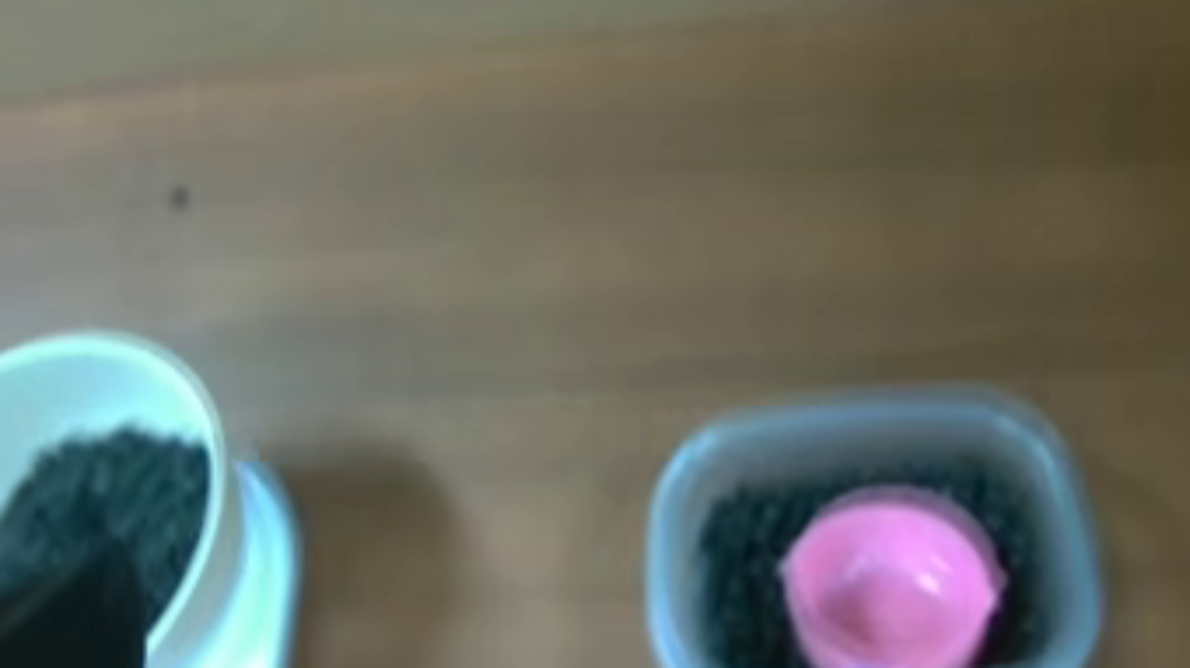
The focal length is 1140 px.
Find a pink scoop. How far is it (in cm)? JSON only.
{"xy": [890, 564], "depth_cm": 44.5}
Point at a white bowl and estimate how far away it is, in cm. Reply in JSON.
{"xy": [89, 382], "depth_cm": 49.4}
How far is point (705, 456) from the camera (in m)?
0.45
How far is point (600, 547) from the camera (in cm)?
50.7
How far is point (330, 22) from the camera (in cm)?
68.0
